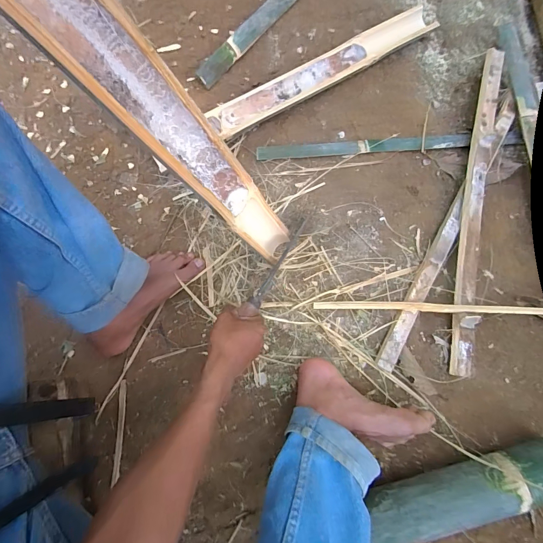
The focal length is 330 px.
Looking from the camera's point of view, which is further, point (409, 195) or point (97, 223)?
point (409, 195)

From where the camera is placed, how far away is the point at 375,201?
659 millimetres

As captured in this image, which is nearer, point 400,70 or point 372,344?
point 372,344

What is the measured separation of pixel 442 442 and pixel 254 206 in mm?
506

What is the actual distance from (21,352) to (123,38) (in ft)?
1.273

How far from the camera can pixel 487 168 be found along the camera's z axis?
654 mm

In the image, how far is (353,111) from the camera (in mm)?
707

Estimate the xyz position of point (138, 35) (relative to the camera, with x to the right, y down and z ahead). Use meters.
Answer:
(-0.114, -0.202, 0.281)

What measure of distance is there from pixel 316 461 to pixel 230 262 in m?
0.359

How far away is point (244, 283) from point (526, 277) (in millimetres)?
528

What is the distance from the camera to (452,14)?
0.762 m

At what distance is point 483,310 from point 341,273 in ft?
0.830

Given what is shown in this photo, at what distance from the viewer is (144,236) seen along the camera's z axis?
2.154ft

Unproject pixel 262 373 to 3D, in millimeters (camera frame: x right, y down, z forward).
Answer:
(-16, 180, 580)

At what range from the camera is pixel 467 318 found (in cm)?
57.2

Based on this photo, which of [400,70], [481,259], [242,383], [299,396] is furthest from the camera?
[400,70]

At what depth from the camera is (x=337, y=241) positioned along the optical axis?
63.9 centimetres

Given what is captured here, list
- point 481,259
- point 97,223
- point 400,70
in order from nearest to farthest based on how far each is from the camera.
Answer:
1. point 97,223
2. point 481,259
3. point 400,70

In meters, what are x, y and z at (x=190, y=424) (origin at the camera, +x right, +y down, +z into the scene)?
(-0.088, 0.165, 0.353)

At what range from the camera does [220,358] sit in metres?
0.414

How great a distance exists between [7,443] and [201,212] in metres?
0.451

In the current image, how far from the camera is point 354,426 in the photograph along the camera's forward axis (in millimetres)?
481

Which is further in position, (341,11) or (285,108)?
(341,11)
